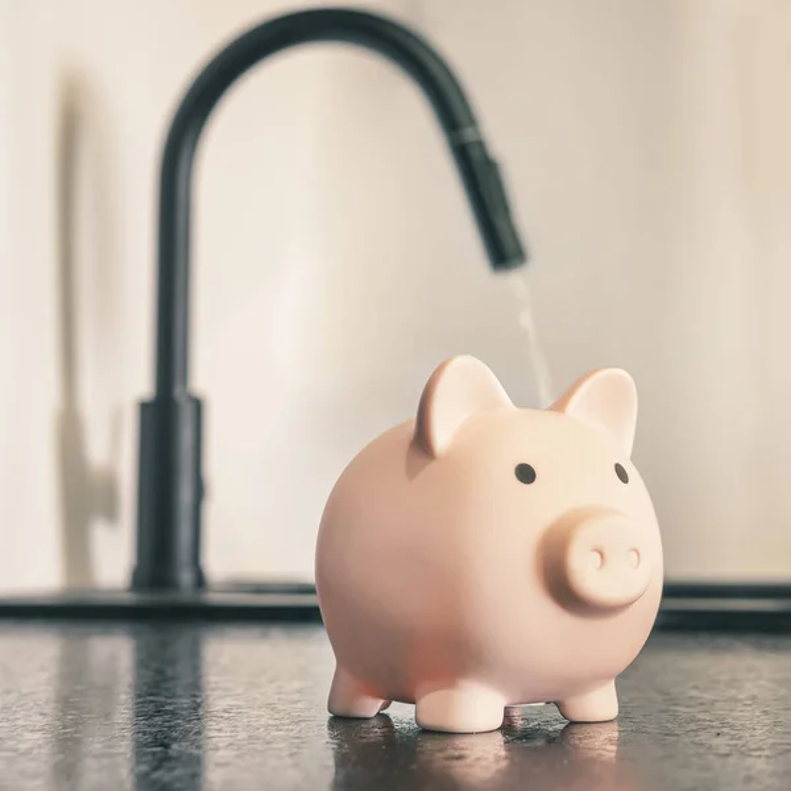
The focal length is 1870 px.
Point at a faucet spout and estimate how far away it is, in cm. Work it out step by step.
Location: (172, 273)
Edges: (132, 582), (389, 20)
Size in the image = sqrt((389 - 132)^2 + (582 - 20)^2) = 618 px
True size: about 42.8 cm
Depth = focal length * true size / size in the image = 1870 * 42.8 / 618 = 129.5 cm
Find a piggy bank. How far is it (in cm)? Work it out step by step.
Location: (492, 556)
Edges: (368, 715), (626, 375)
Size in the image = sqrt((626 - 368)^2 + (715 - 375)^2) = 427 px
True size: about 17.2 cm
Depth = focal length * true size / size in the image = 1870 * 17.2 / 427 = 75.3 cm
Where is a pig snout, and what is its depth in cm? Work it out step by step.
Location: (596, 560)
Edges: (543, 550), (650, 572)
Size in the image = sqrt((650 - 543)^2 + (572 - 550)^2) = 109 px
True size: about 4.3 cm
Depth = focal length * true size / size in the image = 1870 * 4.3 / 109 = 73.8 cm
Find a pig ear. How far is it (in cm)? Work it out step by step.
Location: (455, 401)
Edges: (417, 442), (487, 367)
Size in the image = sqrt((487 - 417)^2 + (442 - 367)^2) = 103 px
True size: about 4.3 cm
Depth = focal length * true size / size in the image = 1870 * 4.3 / 103 = 78.1 cm
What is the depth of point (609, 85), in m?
1.686
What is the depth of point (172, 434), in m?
1.287
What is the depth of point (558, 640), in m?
0.745
